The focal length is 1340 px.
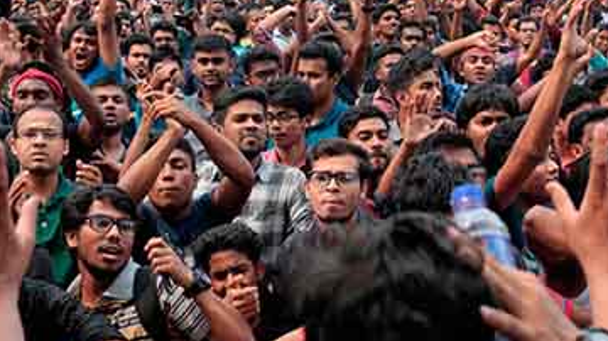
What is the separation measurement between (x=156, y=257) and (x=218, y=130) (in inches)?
78.5

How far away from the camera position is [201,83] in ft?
25.8

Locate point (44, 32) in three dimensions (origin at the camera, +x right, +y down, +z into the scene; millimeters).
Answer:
(-1312, -699, 6835)

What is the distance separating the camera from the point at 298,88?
6.37m

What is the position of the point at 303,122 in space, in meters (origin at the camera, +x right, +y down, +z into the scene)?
(0.00, -0.23, 6.48)

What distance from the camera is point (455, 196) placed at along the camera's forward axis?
2.36 metres

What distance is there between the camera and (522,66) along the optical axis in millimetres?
9247

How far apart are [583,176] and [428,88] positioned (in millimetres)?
2173

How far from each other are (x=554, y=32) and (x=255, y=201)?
594 cm

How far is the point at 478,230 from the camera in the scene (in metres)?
2.06

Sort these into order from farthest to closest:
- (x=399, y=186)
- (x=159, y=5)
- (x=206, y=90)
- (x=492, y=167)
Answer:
(x=159, y=5) → (x=206, y=90) → (x=492, y=167) → (x=399, y=186)

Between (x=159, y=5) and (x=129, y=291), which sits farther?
(x=159, y=5)

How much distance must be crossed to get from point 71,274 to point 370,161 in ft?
4.93

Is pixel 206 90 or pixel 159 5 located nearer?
pixel 206 90

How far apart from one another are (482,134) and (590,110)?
537mm

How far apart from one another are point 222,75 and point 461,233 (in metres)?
5.98

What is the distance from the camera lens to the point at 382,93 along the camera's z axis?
776cm

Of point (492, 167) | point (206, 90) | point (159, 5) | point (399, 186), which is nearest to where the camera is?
point (399, 186)

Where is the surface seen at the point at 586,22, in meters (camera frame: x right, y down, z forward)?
(2.29, -1.20, 10.71)

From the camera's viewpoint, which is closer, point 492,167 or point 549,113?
point 549,113

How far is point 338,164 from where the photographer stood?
507cm

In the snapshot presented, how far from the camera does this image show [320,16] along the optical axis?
10901mm

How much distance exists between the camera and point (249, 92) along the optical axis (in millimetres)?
6238
